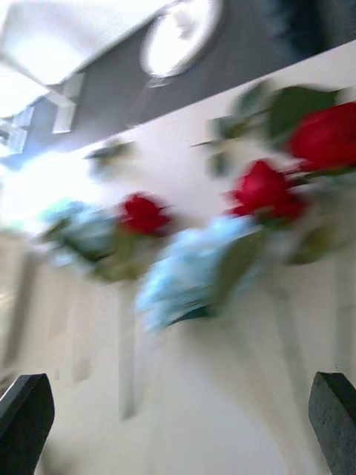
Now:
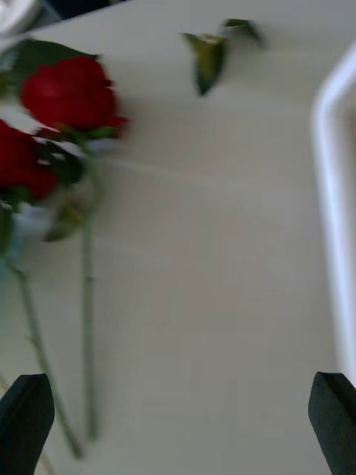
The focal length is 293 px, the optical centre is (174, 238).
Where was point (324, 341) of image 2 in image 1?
out of view
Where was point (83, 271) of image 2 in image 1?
[335, 295]
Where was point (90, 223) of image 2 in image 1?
[341, 251]
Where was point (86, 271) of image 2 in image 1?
[339, 296]
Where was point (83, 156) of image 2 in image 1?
[330, 187]
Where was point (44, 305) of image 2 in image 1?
[291, 321]
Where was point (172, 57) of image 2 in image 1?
out of view
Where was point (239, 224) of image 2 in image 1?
out of view
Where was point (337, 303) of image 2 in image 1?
out of view
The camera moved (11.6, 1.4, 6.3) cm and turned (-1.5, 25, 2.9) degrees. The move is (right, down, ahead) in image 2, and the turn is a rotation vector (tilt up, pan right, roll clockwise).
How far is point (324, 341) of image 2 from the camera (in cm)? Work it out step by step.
Same point in image 1: out of view, so can't triangulate
Estimated depth ≈ 21.5 cm
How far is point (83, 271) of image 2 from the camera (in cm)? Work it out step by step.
Same point in image 1: (335, 295)
Lens distortion: small
With the camera's turn undone = (335, 295) rotated by (1.5, -25, -2.9) degrees = (195, 276)
Parallax in x = 195 - 83 = 112 px
Pixels from centre = 195 - 174 = 21 px
Depth = (focal length × move right - pixels from centre × move ahead) / parallax = (293 × 11.6 - 21 × 6.3) / 112 = (3398.8 - 132.3) / 112 = 3266.5 / 112 = 29.2 cm
